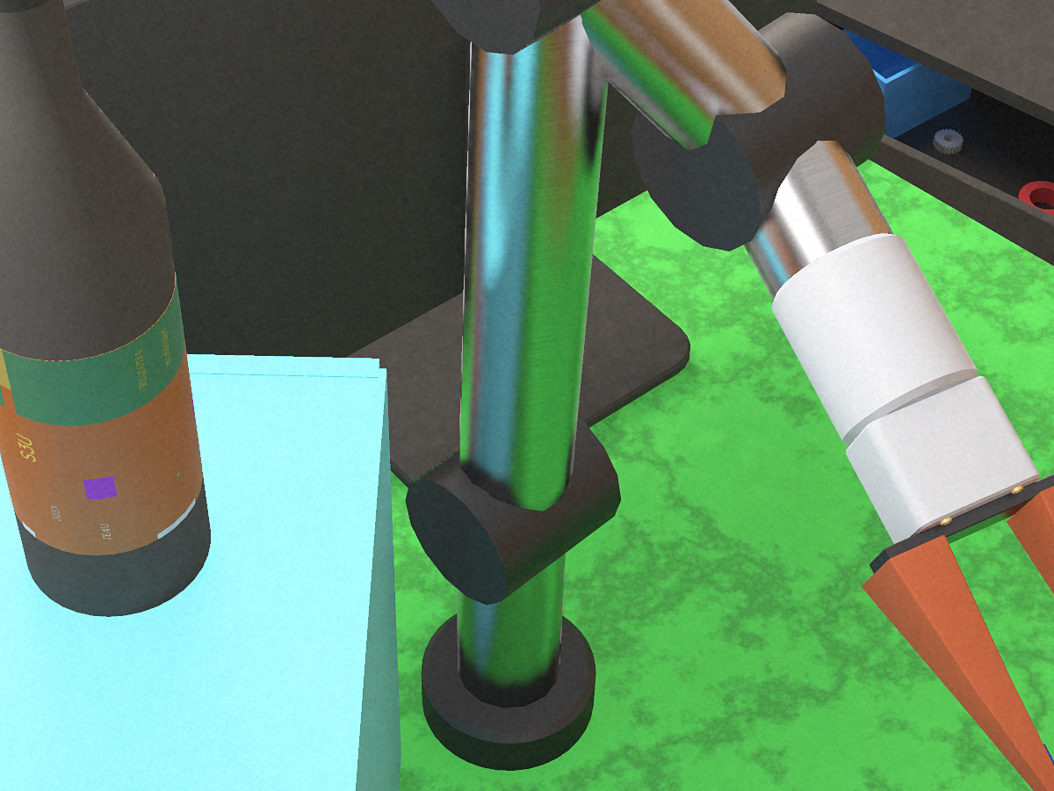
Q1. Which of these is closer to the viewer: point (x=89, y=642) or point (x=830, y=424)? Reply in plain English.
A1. Looking at point (x=89, y=642) and point (x=830, y=424), what sits nearer the lens is point (x=89, y=642).

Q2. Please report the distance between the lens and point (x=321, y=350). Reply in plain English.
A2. From where the picture was taken, point (x=321, y=350) is about 126.2cm away.

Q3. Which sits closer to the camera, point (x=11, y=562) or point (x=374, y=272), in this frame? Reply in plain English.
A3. Of the two, point (x=11, y=562) and point (x=374, y=272), the one nearest the camera is point (x=11, y=562).

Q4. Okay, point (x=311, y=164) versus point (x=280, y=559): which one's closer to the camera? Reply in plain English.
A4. Looking at point (x=311, y=164) and point (x=280, y=559), the camera sits closer to point (x=280, y=559).

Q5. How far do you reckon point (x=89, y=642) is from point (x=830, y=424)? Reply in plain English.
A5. Measured in 3D, the distance from point (x=89, y=642) to point (x=830, y=424) is 63.2cm.

